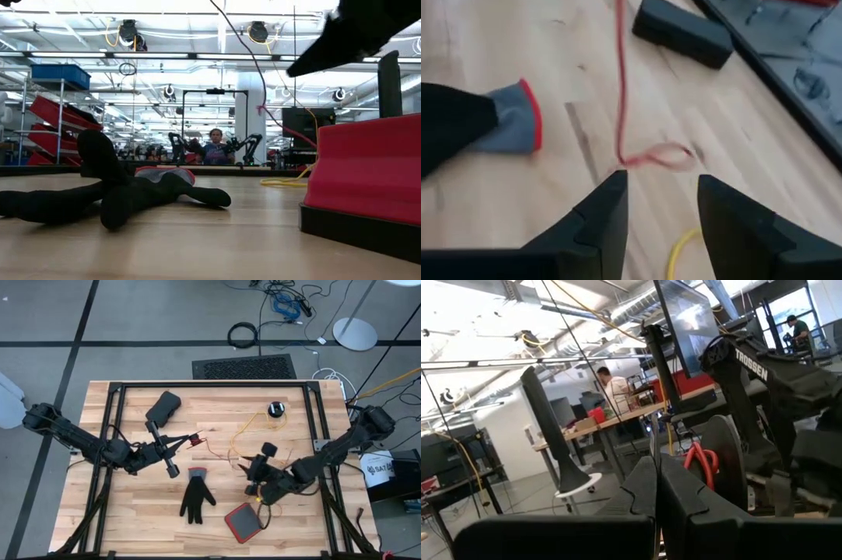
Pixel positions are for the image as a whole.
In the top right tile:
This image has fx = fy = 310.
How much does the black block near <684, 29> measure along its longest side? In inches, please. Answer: about 6.0 inches
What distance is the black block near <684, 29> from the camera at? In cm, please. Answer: about 46.1 centimetres
